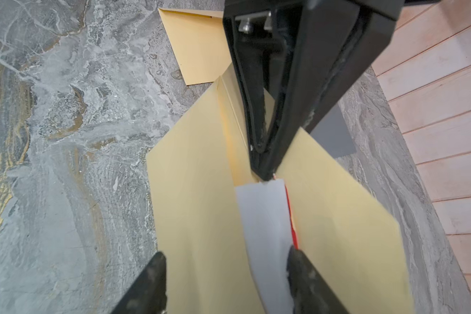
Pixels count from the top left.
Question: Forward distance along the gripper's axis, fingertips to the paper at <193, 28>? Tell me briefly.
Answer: 0.294 m from the fingertips.

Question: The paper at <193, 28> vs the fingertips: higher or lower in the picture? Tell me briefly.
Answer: In the picture, the paper at <193, 28> appears higher than the fingertips.

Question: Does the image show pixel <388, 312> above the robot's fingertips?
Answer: No.

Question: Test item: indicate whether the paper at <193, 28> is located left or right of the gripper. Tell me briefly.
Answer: Pretty sure it's left.

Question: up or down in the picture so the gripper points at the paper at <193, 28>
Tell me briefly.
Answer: The gripper should go up.

